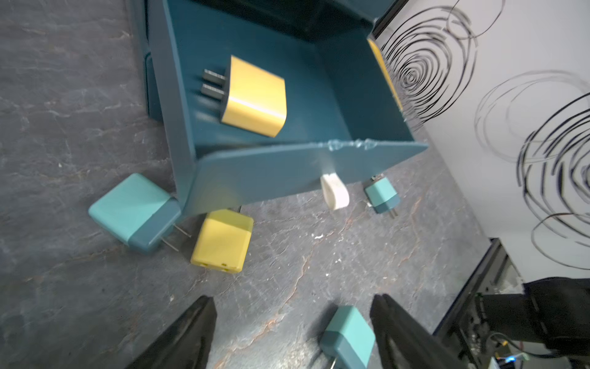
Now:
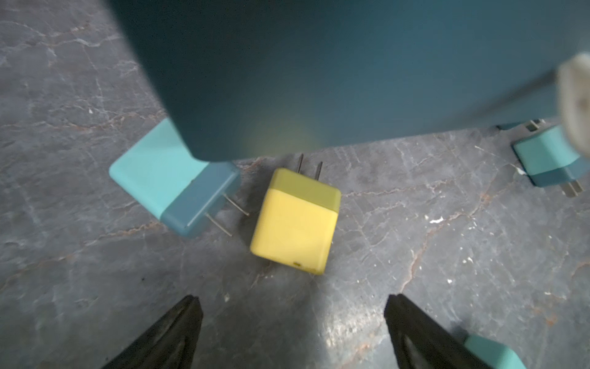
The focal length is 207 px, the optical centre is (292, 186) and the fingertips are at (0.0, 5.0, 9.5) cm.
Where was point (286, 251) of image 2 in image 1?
[216, 256]
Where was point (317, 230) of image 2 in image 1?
[238, 242]
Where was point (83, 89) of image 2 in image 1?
[53, 148]
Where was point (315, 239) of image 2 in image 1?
[236, 248]
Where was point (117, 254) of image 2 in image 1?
[81, 272]
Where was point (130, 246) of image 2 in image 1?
[93, 266]
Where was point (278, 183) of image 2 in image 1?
[212, 215]
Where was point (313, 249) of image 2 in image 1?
[234, 255]
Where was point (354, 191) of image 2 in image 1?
[265, 219]
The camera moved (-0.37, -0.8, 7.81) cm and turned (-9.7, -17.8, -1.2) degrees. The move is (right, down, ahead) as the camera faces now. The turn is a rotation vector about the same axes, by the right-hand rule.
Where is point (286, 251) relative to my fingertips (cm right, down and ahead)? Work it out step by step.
Match in image 1: (216, 256)
Lens distortion: small, but non-square pixels can throw off triangulation
Estimated depth ≈ 10.3 cm
Right of the camera ≈ -0.3 cm
Down from the camera ≈ 3.0 cm
From the fingertips = (right, down, depth) − fingertips = (-0.3, 3.0, 10.3) − (0.0, 5.0, 9.5) = (-0.3, -2.0, 0.8) cm
Would closing now pinch that exact spot? no
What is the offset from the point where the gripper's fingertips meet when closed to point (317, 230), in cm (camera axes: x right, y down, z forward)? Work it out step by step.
Match in image 1: (238, 242)
Lens distortion: small, but non-square pixels can throw off triangulation
Estimated depth ≈ 10.9 cm
Right of the camera = (x − centre x) × depth ÷ focal length = (317 − 292) × 10.9 ÷ 207 = 1.3 cm
Down from the camera = (y − centre y) × depth ÷ focal length = (230 − 186) × 10.9 ÷ 207 = 2.3 cm
From the fingertips = (right, down, depth) − fingertips = (1.3, 2.3, 10.9) − (0.0, 5.0, 9.5) = (1.3, -2.7, 1.4) cm
Would closing now pinch that exact spot? no
